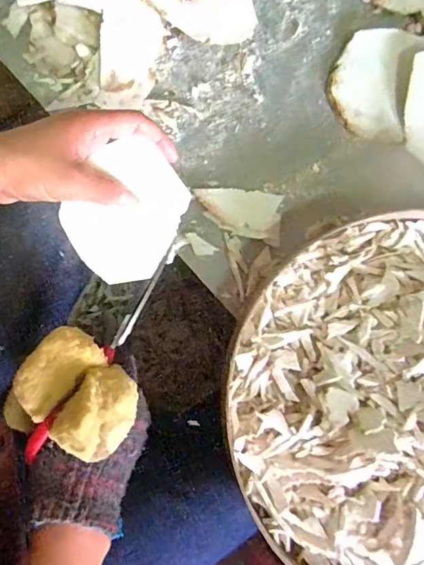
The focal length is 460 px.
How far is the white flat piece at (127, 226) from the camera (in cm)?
34.5
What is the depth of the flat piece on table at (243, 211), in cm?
39.4
